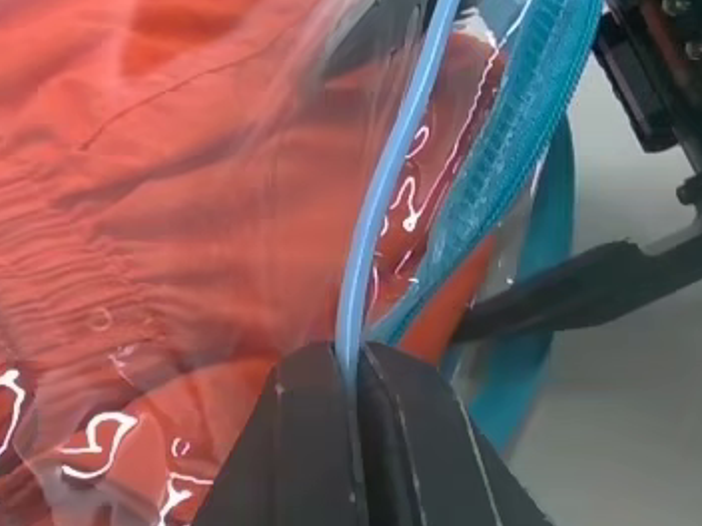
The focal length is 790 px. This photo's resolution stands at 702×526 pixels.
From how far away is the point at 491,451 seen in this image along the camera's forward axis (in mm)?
71

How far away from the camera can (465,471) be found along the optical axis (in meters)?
0.068

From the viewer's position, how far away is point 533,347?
17.2 centimetres

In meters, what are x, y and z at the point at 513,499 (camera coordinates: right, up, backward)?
(0.014, -0.020, -0.067)

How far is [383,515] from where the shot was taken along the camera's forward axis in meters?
0.068

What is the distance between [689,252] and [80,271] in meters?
0.119

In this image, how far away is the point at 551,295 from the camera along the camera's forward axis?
16.3 cm

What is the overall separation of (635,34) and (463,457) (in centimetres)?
11.7

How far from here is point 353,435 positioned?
0.072 m

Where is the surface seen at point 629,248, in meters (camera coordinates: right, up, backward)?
(0.056, 0.003, -0.165)

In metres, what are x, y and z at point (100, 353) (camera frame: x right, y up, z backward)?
(-0.041, -0.015, -0.125)

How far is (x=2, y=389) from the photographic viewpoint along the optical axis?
0.121 metres

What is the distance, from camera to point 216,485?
6.7 centimetres

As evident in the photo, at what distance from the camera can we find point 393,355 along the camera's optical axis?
0.085 meters
